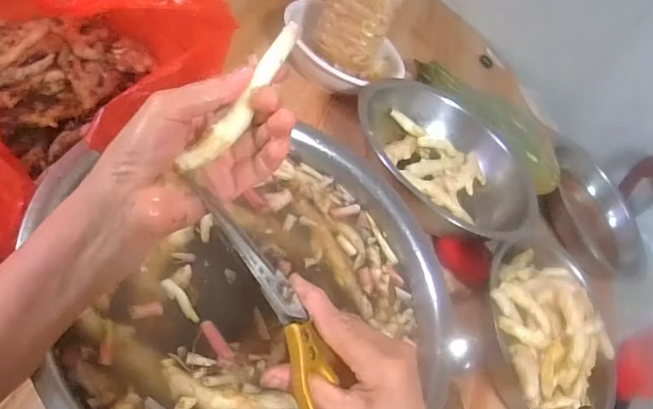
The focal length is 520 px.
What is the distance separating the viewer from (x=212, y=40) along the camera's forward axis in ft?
1.390

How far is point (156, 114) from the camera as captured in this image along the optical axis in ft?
0.966

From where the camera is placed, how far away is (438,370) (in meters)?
0.443

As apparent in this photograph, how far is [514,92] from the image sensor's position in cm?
108.8

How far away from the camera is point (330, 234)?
0.485m

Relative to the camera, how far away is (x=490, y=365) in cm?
61.7

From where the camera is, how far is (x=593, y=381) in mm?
665
